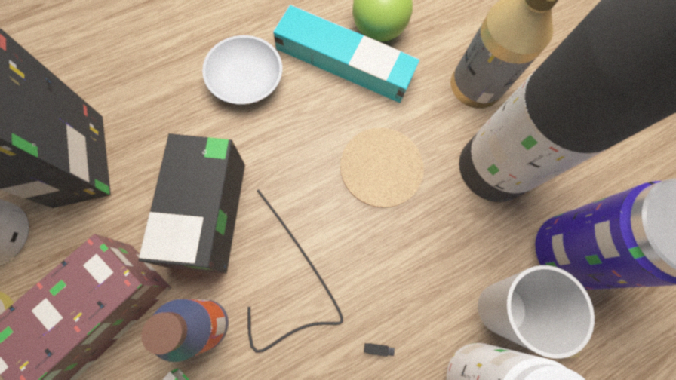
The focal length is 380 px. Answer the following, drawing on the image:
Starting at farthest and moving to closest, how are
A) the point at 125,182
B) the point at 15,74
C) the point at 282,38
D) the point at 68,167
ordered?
the point at 282,38
the point at 125,182
the point at 68,167
the point at 15,74

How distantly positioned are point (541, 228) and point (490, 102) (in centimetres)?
16.3

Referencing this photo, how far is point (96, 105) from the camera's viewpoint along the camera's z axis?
463 millimetres

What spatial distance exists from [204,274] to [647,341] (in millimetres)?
488

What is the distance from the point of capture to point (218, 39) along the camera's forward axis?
0.498m

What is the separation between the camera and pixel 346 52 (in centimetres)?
46.1

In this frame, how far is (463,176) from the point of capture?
1.493ft

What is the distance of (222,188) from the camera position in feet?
1.200

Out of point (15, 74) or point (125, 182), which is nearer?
point (15, 74)

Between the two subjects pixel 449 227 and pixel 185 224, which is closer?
pixel 185 224

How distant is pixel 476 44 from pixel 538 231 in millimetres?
222

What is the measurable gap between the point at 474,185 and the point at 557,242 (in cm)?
10.2

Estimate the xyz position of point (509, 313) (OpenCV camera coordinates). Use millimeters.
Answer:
(148, 106, 328)

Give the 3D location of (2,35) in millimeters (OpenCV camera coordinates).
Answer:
(-274, -127, 311)

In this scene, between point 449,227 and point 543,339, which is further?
point 449,227

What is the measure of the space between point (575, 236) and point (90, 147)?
1.657 ft

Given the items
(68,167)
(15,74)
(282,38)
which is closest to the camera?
(15,74)

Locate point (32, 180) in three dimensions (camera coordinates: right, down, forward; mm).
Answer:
(-283, -9, 354)

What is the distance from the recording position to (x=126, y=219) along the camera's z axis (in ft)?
1.397

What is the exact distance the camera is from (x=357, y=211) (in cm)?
44.2

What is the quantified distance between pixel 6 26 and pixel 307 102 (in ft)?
1.308

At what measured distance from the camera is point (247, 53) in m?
0.485

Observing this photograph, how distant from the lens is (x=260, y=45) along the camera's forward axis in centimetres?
47.8
